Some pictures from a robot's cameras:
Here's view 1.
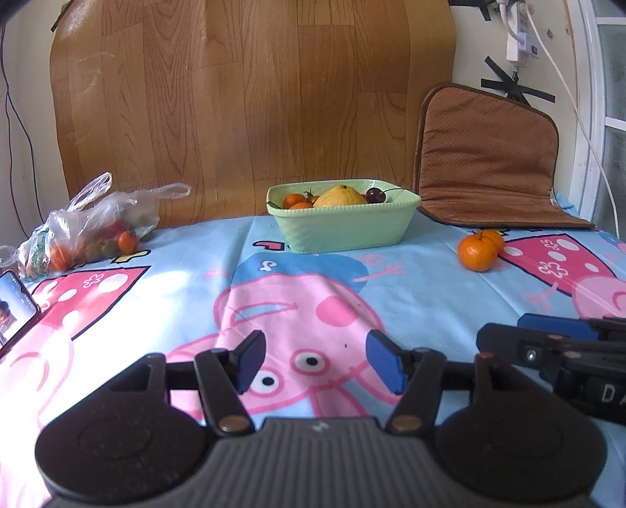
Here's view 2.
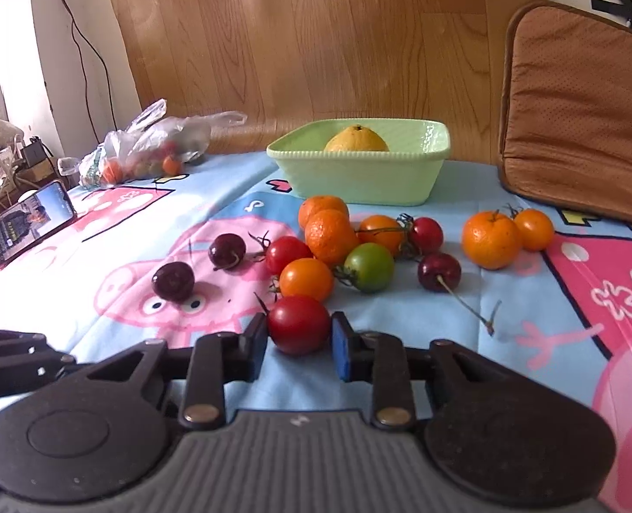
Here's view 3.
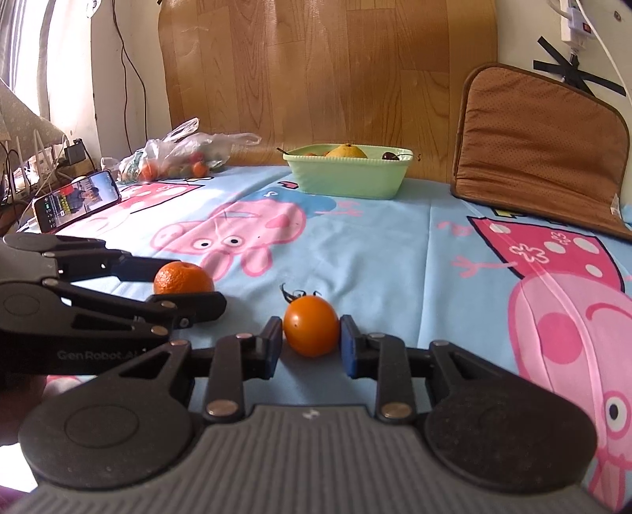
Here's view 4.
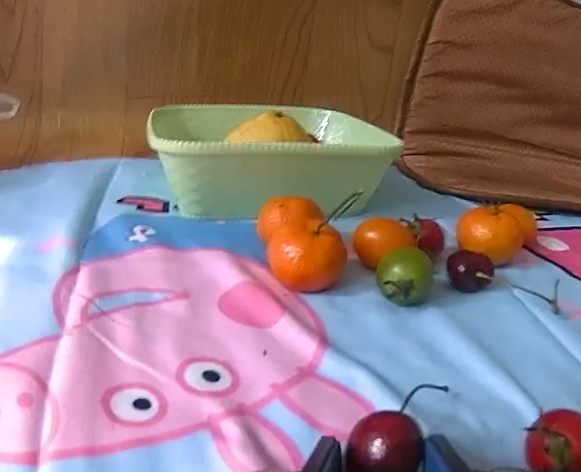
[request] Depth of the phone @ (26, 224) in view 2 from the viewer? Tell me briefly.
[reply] About 29.5 cm.
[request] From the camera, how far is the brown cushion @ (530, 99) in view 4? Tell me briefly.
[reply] 53.3 cm, roughly.
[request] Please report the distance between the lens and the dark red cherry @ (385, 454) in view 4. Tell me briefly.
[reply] 13.0 cm.
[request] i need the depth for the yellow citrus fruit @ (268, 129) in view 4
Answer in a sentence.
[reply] The depth is 33.4 cm.
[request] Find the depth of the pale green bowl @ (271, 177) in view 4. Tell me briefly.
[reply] Close to 31.8 cm.
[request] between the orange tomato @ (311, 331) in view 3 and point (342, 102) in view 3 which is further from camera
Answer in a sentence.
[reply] Point (342, 102) in view 3 is farther.
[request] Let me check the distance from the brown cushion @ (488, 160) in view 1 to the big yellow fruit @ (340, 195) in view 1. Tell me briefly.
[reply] Around 35.3 cm.
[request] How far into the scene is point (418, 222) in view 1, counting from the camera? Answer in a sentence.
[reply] It's about 38.1 cm away.
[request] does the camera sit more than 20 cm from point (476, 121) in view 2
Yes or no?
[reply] Yes
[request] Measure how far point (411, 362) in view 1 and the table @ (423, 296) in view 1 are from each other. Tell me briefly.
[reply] Close to 13.7 cm.
